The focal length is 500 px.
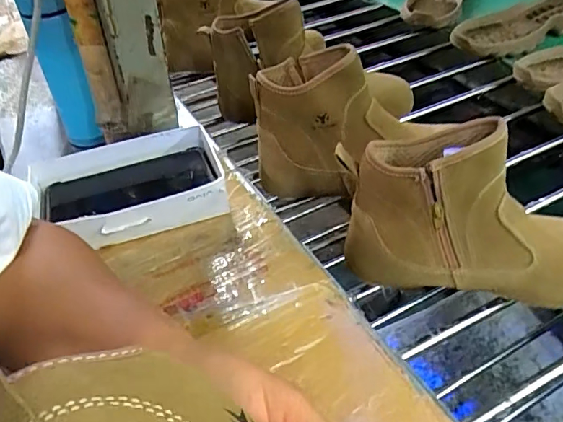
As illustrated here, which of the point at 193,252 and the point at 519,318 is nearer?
the point at 193,252

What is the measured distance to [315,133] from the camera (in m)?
0.53

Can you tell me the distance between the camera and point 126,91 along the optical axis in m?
0.50

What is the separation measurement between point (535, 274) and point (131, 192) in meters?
0.41

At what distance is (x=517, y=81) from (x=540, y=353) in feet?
1.72

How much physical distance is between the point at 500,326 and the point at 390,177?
2.200 ft

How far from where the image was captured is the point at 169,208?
473 mm

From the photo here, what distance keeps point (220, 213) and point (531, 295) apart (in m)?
0.29

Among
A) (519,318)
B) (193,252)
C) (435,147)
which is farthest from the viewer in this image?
(519,318)

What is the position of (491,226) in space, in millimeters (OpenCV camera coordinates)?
(174, 12, 426)

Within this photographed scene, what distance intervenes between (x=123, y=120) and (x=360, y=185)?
260 mm

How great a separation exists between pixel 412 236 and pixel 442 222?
26 millimetres

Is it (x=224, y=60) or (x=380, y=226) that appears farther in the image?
(x=224, y=60)

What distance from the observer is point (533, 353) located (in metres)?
0.97

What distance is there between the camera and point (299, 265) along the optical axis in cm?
46.1

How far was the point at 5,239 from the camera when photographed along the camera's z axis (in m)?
0.29

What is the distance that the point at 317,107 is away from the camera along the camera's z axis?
50.5 centimetres

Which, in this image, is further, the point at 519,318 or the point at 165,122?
the point at 519,318

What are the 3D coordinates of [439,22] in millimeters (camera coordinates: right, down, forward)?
(266, -321, 855)

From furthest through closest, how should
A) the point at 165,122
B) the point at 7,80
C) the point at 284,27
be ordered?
the point at 7,80 > the point at 284,27 > the point at 165,122

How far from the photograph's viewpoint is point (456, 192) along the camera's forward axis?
0.41 metres

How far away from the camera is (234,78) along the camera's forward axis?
0.61 m

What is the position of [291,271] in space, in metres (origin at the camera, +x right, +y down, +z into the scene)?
(0.009, 0.055, 0.456)
